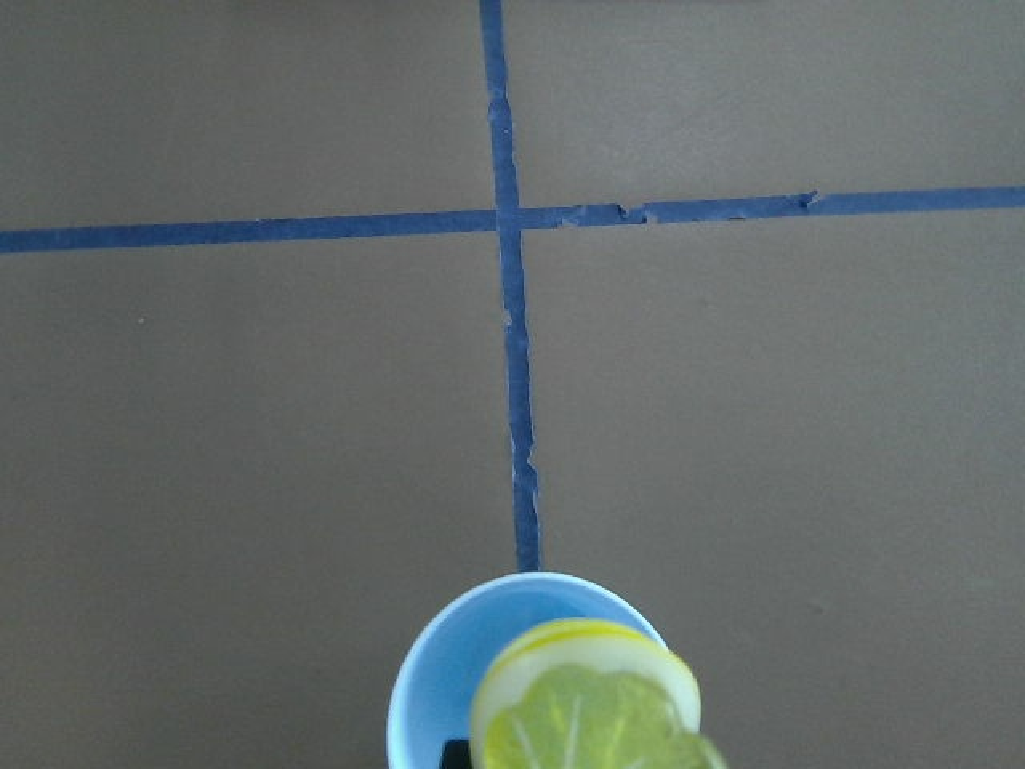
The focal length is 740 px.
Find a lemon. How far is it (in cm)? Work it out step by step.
Location: (582, 692)
Edge pixels: (476, 693), (699, 693)
Size in the image = 699 - 476 = 223 px
Actual size: about 4.3 cm
Depth = focal length * actual size / size in the image = 740 * 4.3 / 223 = 14.3 cm
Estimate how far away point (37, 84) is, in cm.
32.7
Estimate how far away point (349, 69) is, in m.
0.332
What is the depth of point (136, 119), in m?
0.323
